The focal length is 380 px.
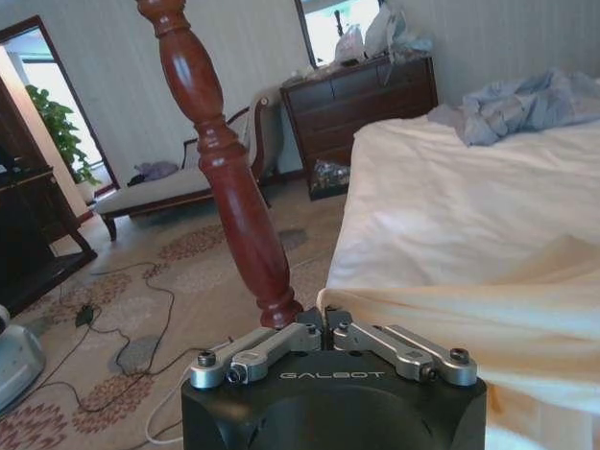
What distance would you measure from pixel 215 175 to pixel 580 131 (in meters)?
0.85

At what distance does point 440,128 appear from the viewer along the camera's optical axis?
4.289 ft

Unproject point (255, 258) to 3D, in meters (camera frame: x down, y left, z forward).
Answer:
(0.061, 0.081, 0.690)

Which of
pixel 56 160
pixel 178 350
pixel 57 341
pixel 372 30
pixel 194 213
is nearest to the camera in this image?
pixel 178 350

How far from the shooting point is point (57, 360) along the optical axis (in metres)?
1.80

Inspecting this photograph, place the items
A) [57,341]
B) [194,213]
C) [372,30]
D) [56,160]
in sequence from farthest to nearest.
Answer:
[56,160], [194,213], [372,30], [57,341]

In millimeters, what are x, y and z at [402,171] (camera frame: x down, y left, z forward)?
(-136, -260, 960)

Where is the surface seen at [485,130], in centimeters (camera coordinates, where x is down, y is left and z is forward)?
(-24.8, -48.2, 98.5)

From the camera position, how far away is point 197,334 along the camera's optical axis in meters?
1.68

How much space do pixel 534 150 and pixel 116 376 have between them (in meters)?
1.67

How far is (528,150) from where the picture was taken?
2.733 ft

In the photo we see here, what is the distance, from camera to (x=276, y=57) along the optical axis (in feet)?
11.07

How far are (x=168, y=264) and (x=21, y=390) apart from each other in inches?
44.08

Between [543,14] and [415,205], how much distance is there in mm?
3234

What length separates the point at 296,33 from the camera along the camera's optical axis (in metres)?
3.27

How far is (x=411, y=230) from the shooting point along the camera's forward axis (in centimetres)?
65.6

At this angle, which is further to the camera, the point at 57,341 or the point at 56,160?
the point at 56,160

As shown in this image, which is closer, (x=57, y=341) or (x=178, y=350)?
(x=178, y=350)

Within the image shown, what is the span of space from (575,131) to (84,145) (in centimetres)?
575.3

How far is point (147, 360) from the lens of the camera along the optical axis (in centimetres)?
160.1

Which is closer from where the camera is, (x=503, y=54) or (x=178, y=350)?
(x=178, y=350)

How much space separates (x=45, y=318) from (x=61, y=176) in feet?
9.32

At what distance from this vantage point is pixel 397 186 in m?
0.85
